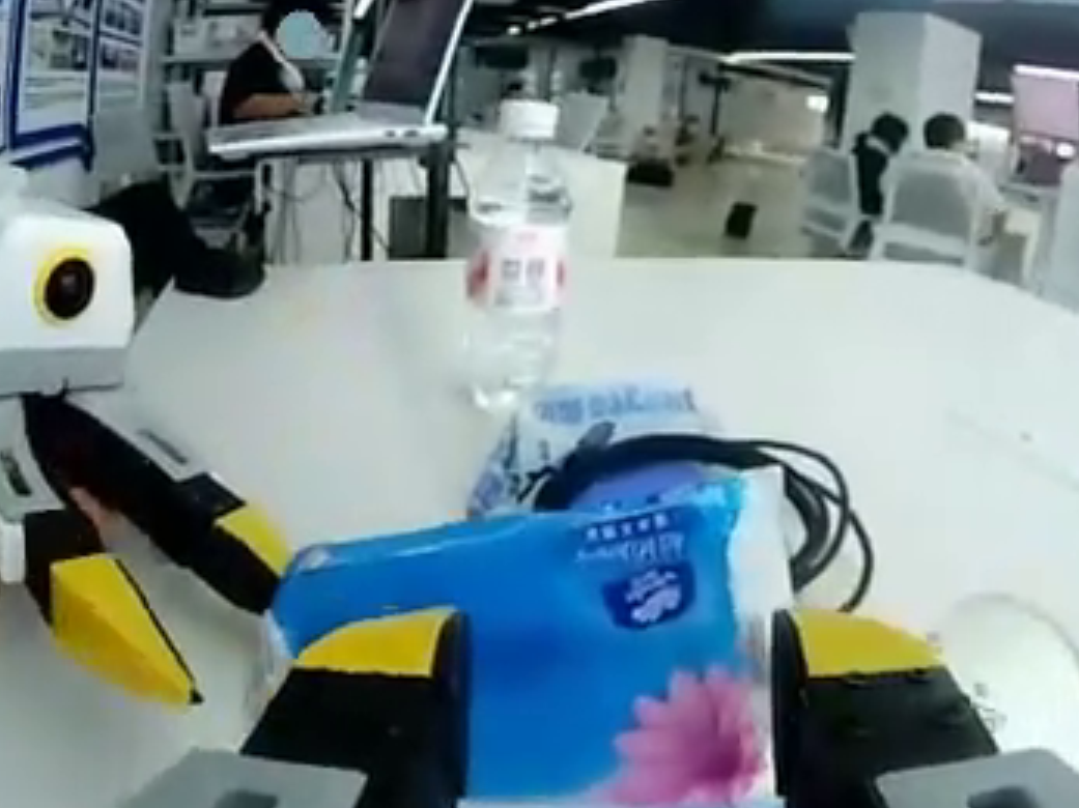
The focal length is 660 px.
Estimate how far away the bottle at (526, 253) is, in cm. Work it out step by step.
Physical size ≈ 4.9 cm
Edges: (474, 252), (564, 255)
Size in pixels = √((564 - 474)² + (255 - 252)²) = 90 px
Depth = focal length × physical size / size in pixels = 660 × 4.9 / 90 = 35.9 cm
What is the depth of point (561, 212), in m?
0.35
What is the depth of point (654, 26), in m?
5.09
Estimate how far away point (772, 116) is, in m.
5.23
